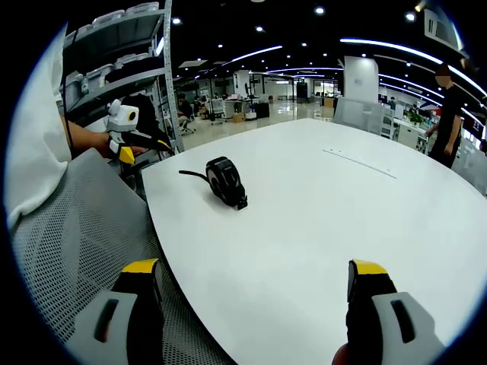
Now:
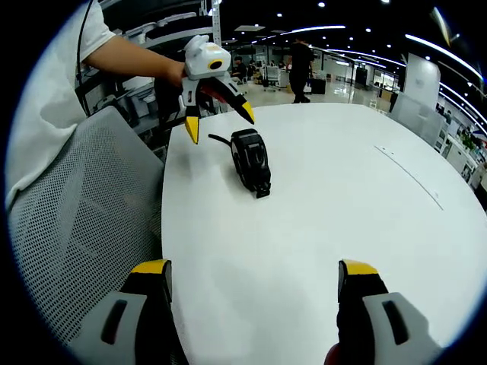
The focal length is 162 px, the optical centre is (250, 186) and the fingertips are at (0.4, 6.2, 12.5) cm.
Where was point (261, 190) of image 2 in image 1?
[240, 203]
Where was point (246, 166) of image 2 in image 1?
[225, 186]
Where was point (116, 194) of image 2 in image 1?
[112, 231]
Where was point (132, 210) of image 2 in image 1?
[129, 246]
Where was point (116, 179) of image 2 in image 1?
[109, 218]
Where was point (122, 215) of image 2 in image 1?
[121, 251]
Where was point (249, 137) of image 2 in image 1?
[222, 162]
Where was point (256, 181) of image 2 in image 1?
[235, 197]
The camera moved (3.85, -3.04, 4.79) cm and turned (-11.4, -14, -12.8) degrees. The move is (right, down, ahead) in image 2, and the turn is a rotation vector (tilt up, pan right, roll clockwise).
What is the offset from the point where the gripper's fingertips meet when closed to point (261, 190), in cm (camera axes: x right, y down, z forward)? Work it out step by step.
In image 1: (240, 203)
Lens distortion: small
Corrected for the turn = (240, 203) rotated by (11.4, 14, 12.8) degrees = (280, 173)
Shift in x = 280 - 261 = 19 px
Pixels from centre = 280 - 250 = 30 px
Depth = (focal length * move right - pixels from centre * move ahead) / shift = (162 * 3.85 - 30 * 4.79) / 19 = (623.7 - 143.7) / 19 = 480 / 19 = 25.3 cm
Right of the camera = (x - centre x) * depth / focal length = (261 - 250) * 25.3 / 162 = 1.7 cm
Down from the camera = (y - centre y) * depth / focal length = (190 - 186) * 25.3 / 162 = 0.6 cm
From the fingertips = (right, down, depth) - fingertips = (1.7, 0.6, 25.3) - (0.4, 6.2, 12.5) = (1.3, -5.6, 12.8) cm
Is that point where the fingertips would close? no
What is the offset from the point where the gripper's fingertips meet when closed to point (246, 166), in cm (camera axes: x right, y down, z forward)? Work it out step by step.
In image 1: (225, 186)
Lens distortion: small
Corrected for the turn = (225, 186) rotated by (11.4, 14, 12.8) degrees = (269, 152)
Shift in x = 269 - 246 = 23 px
Pixels from centre = 269 - 250 = 19 px
Depth = (focal length * move right - pixels from centre * move ahead) / shift = (162 * 3.85 - 19 * 4.79) / 23 = (623.7 - 91.01) / 23 = 532.69 / 23 = 23.2 cm
Right of the camera: about -0.5 cm
Down from the camera: about -3.0 cm
From the fingertips = (right, down, depth) - fingertips = (-0.5, -3.0, 23.2) - (0.4, 6.2, 12.5) = (-0.9, -9.2, 10.7) cm
Is that point where the fingertips would close? no
